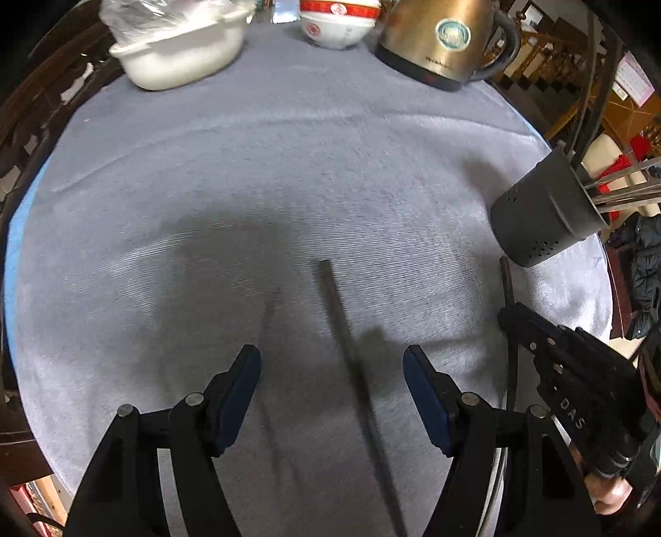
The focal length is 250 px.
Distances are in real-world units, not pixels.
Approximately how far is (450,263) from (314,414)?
140mm

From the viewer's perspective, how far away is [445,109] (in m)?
0.252

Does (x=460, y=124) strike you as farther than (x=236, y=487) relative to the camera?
Yes

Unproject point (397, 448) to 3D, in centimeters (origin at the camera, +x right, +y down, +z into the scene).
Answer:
(4.2, 10.2, 12.9)

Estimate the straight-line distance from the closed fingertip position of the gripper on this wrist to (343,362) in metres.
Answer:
0.016

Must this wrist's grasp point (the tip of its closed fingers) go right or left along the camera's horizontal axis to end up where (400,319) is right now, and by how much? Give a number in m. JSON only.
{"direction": "right", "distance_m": 0.044}

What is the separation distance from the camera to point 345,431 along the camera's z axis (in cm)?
12.8

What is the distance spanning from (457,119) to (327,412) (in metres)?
0.354

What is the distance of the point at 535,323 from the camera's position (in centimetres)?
12.5

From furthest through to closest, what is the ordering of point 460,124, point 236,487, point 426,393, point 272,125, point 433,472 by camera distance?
point 460,124 > point 272,125 > point 433,472 > point 236,487 > point 426,393

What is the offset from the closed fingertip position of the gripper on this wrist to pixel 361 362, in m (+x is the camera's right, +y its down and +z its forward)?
(0.019, 0.011, 0.011)

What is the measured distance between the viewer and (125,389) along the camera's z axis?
108mm

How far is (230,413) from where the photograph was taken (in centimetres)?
7.3

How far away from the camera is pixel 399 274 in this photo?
0.163m

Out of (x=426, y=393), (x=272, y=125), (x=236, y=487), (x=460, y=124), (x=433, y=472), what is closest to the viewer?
(x=426, y=393)

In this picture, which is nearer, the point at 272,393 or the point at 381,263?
the point at 272,393

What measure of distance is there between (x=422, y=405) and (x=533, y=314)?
11.9 centimetres

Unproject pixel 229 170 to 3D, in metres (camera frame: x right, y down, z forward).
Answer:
(-0.074, -0.084, 0.164)

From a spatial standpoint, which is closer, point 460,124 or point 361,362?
point 361,362

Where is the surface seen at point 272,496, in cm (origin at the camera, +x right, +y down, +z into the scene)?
(-3.4, 12.5, 10.8)

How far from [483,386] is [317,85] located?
32.6 cm

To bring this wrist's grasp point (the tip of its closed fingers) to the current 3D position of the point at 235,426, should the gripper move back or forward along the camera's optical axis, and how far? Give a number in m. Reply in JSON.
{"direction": "back", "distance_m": 0.056}

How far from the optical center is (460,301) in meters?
0.167

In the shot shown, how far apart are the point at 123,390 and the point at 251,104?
258 millimetres

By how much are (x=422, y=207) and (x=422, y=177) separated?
34mm

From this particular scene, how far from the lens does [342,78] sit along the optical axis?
9.08 inches

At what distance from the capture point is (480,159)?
0.230m
